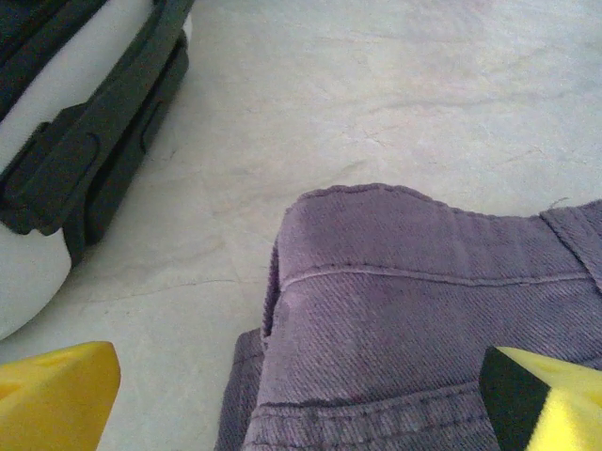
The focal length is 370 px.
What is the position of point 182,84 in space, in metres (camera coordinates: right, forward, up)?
(-0.092, 0.295, 0.115)

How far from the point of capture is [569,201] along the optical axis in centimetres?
18.8

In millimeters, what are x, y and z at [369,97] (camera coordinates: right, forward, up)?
(51, 258, 91)

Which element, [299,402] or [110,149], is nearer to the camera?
[299,402]

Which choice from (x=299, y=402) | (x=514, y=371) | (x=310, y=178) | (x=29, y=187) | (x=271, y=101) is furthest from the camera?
(x=271, y=101)

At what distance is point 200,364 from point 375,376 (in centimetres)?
8.6

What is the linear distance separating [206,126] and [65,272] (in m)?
0.13

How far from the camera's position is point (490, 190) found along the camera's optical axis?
0.649 feet

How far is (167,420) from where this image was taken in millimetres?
146

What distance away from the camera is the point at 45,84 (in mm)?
145

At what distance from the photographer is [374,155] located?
222 millimetres

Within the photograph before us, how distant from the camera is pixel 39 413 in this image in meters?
0.07

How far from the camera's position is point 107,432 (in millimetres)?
145

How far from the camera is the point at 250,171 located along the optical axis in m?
0.23

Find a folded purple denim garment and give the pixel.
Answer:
(422, 310)

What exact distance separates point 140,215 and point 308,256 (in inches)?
5.21

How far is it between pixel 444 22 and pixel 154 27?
0.778ft

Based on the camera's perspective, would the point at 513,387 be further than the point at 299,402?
No
